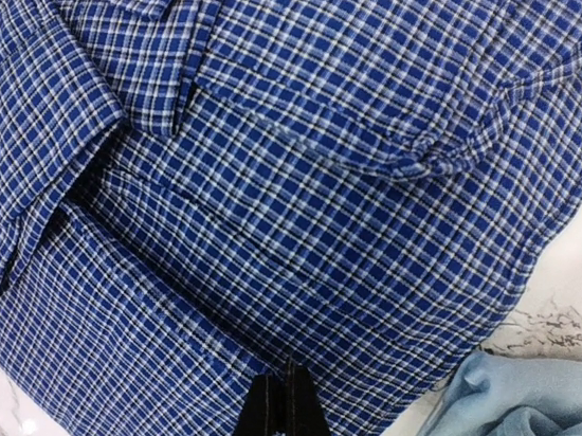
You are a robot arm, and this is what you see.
[request] Let me know the depth of point <276, 325>. Measure in millimeters.
[reply] approx. 115 millimetres
[request] Point <86, 343> is less than 300 millimetres from camera, true? Answer yes or no.
[reply] yes
[request] Which one is more distant from the lens: point <368, 14> or point <275, 315>?
[reply] point <275, 315>
